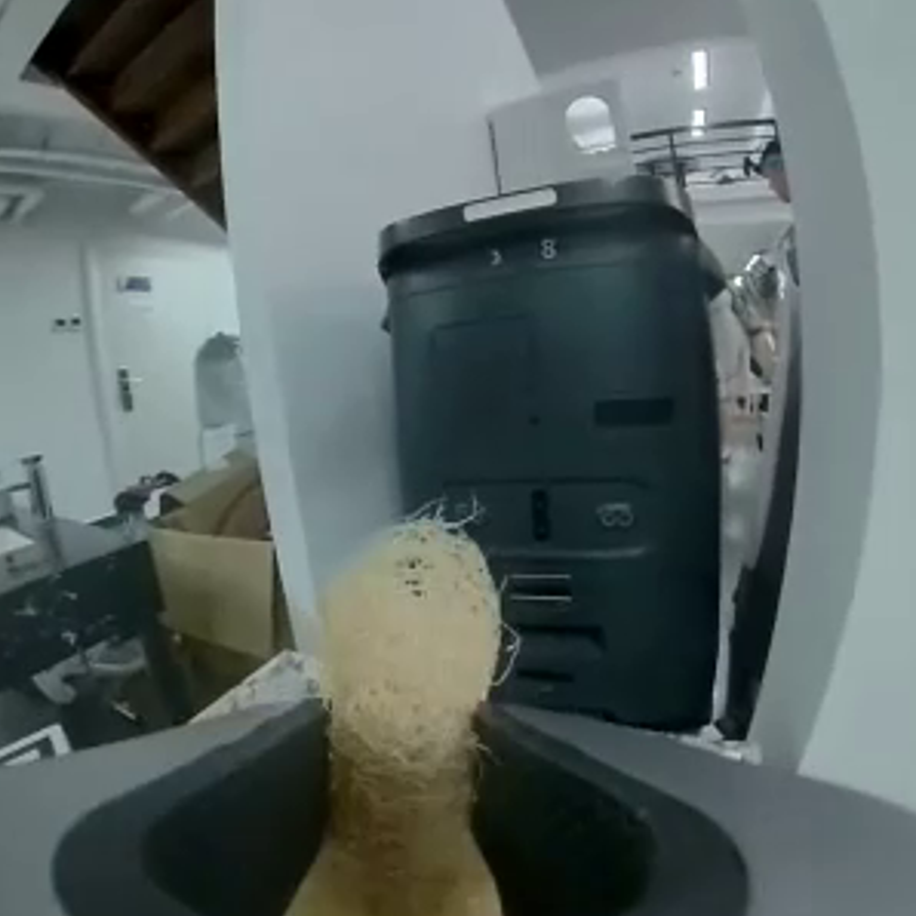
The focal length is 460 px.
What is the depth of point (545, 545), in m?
0.710
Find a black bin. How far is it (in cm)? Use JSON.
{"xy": [551, 336], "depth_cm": 63.9}
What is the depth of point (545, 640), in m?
0.752
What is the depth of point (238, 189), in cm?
74.1
